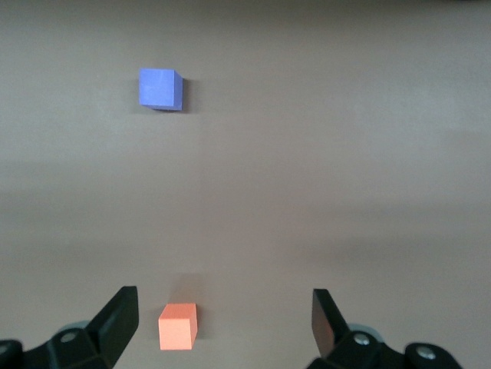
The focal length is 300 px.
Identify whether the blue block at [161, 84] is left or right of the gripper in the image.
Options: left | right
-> left
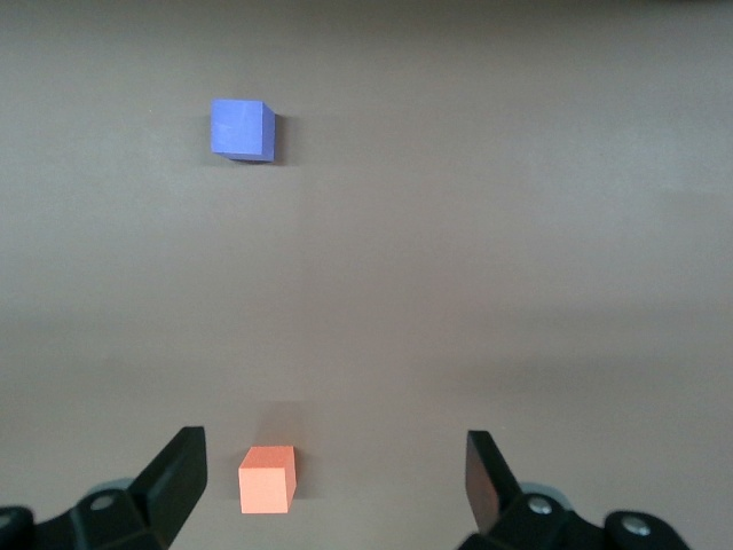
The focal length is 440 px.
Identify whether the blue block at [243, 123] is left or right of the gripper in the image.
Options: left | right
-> left
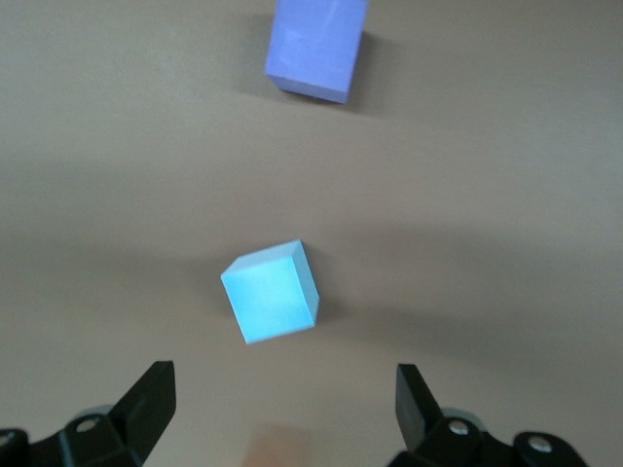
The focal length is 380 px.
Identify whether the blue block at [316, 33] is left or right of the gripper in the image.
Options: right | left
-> right
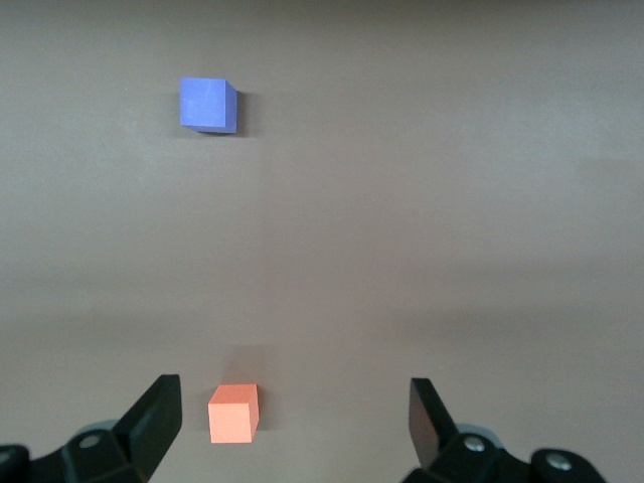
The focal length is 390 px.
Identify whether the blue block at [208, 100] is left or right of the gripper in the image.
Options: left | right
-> left
